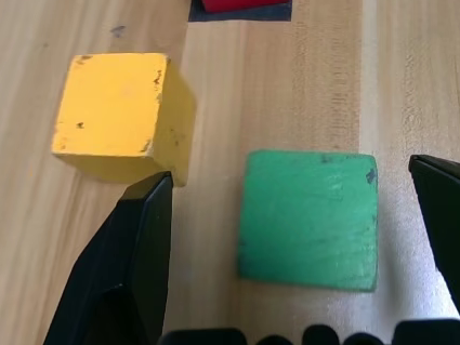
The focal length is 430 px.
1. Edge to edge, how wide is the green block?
42 mm
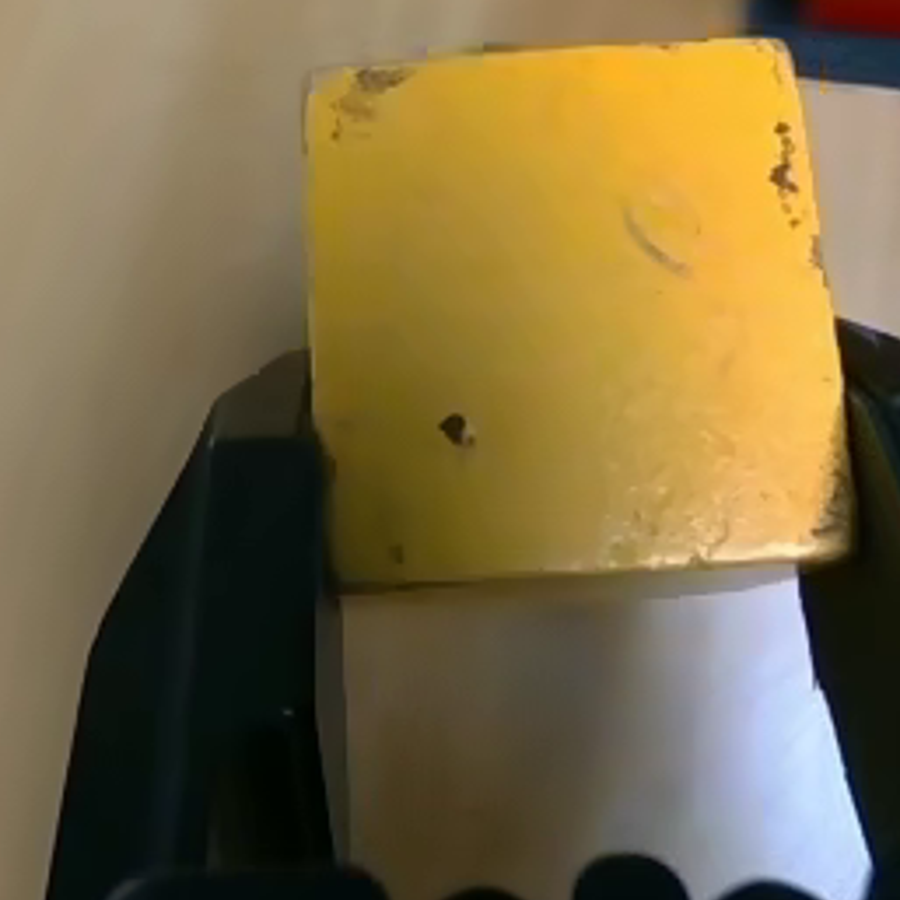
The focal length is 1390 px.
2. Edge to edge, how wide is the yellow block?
41 mm
